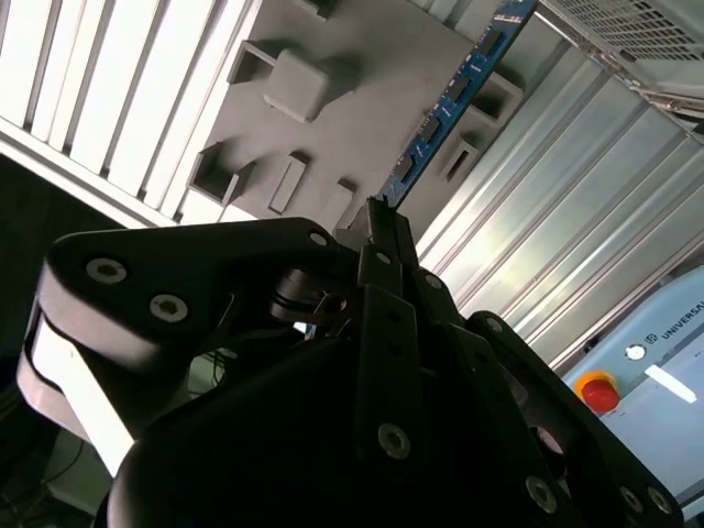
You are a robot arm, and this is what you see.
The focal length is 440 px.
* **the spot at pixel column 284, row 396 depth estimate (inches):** 2.8
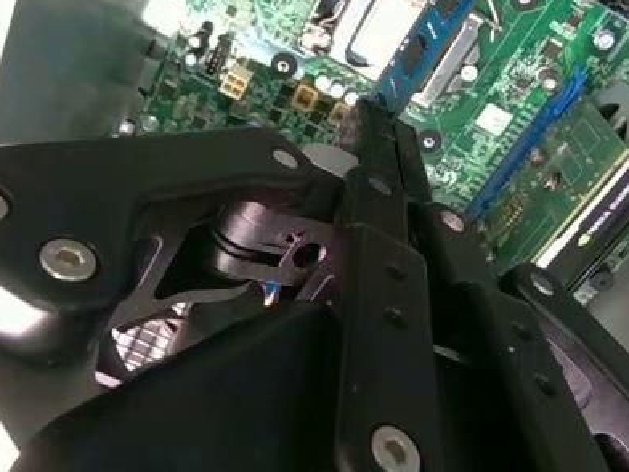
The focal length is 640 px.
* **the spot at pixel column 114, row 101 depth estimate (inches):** 10.8
